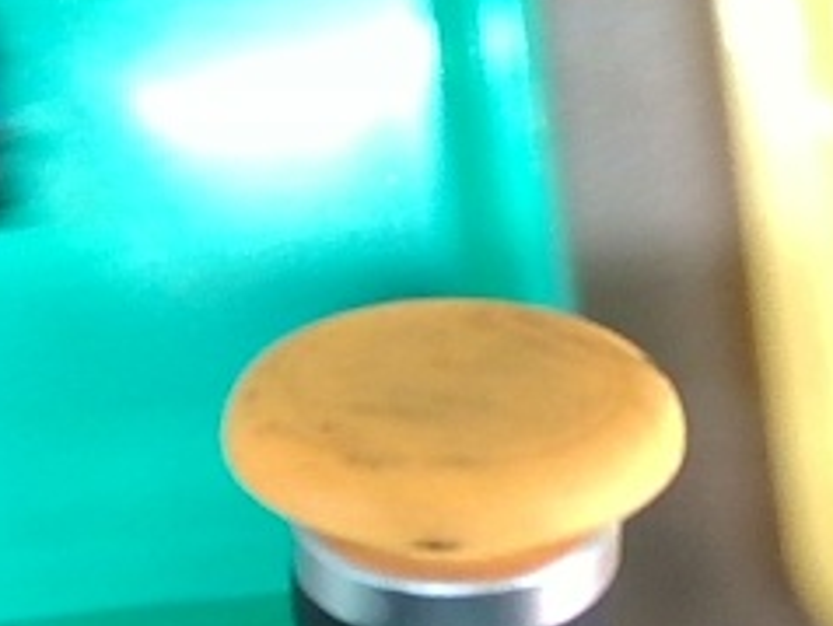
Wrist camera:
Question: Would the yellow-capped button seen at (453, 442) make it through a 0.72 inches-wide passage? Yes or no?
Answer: no

